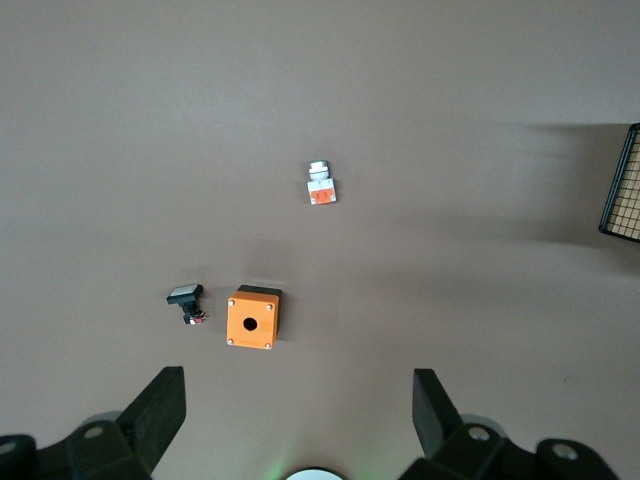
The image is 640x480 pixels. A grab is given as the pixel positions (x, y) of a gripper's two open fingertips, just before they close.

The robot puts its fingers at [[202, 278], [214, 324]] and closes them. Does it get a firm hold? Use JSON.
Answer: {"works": false, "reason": "slips"}

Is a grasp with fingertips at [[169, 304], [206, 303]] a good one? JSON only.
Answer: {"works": true}

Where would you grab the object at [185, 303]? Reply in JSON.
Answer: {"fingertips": [[189, 280], [191, 325]]}

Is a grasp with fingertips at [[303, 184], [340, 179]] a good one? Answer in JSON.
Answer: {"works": true}

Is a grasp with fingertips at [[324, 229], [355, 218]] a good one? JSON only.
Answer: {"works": false, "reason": "misses"}

